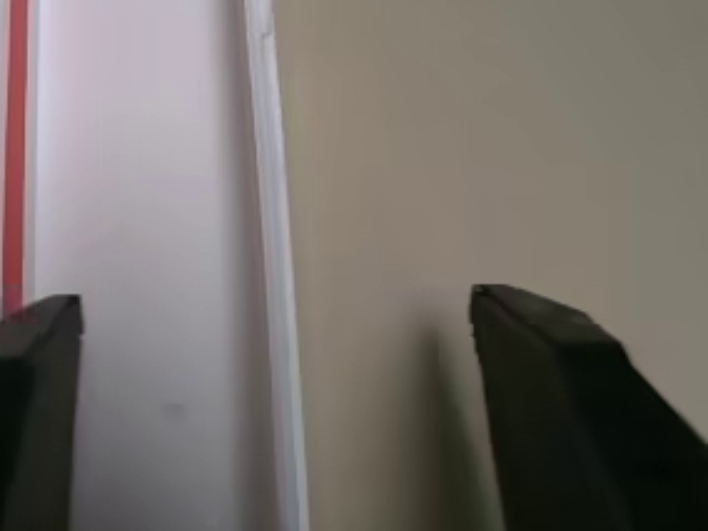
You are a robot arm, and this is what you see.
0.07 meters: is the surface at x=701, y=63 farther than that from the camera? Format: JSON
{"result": true}
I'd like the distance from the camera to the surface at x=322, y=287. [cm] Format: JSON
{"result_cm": 14.4}
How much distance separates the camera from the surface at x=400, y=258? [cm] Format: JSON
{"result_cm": 14.6}
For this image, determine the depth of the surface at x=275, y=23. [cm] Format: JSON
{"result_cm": 15.9}
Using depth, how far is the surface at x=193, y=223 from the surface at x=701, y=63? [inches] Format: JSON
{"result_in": 3.2}
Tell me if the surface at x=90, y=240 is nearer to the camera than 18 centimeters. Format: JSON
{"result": true}
